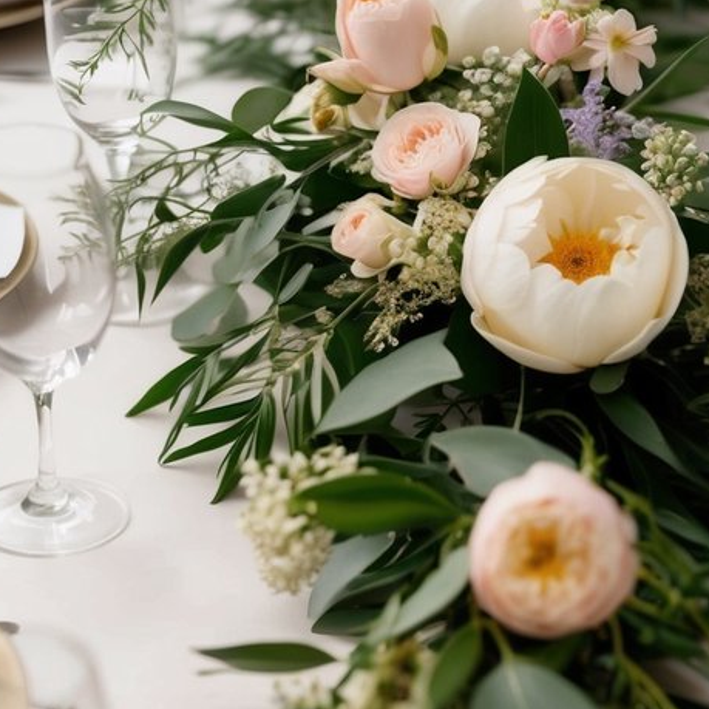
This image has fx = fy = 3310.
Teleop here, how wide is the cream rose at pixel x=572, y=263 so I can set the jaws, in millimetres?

roughly 90 millimetres

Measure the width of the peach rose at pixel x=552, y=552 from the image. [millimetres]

roughly 64 millimetres

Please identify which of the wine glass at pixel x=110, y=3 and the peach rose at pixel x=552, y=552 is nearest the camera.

the peach rose

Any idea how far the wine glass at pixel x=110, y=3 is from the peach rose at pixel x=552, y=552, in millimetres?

roughly 430 millimetres

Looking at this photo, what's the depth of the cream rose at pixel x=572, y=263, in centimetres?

roughly 134.0 centimetres

